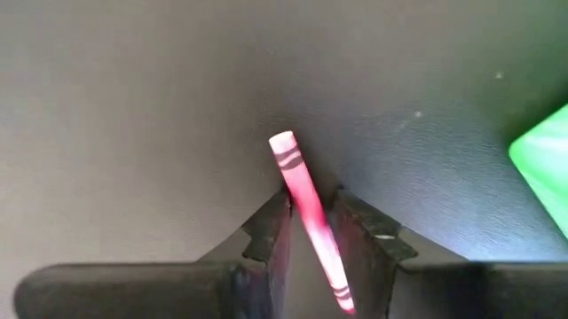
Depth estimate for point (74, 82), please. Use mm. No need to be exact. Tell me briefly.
Roughly 98 millimeters.
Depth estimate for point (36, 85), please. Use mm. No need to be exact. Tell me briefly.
Roughly 98 millimeters.
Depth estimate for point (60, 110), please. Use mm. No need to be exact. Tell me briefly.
Roughly 101 millimeters.
